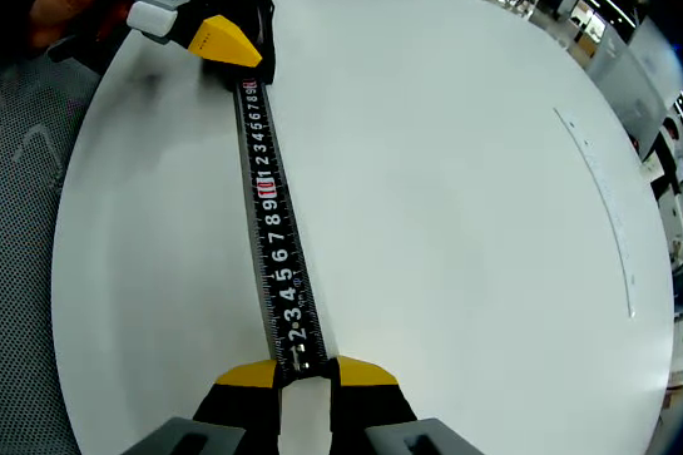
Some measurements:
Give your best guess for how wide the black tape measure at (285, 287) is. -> 22 millimetres.
